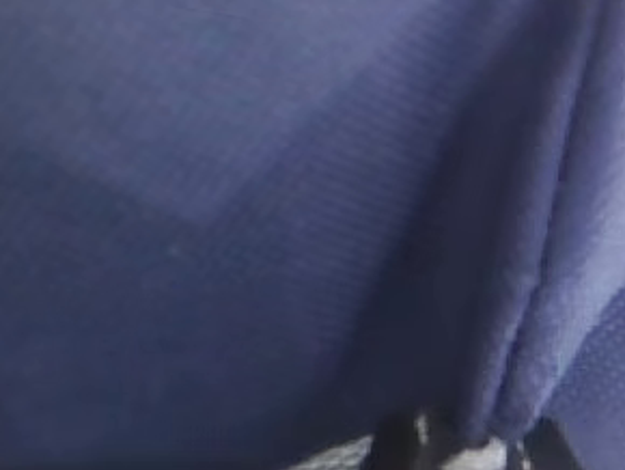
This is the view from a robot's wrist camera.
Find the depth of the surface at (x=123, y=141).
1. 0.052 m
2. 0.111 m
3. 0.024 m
2. 0.111 m

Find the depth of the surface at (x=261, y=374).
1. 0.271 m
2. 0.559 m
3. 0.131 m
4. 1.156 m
3. 0.131 m

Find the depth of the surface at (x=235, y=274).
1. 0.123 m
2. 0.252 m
1. 0.123 m

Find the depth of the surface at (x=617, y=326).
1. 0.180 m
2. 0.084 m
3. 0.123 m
3. 0.123 m

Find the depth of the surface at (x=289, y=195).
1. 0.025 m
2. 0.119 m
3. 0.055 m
2. 0.119 m

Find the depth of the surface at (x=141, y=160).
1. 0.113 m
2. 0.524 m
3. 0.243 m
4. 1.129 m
1. 0.113 m

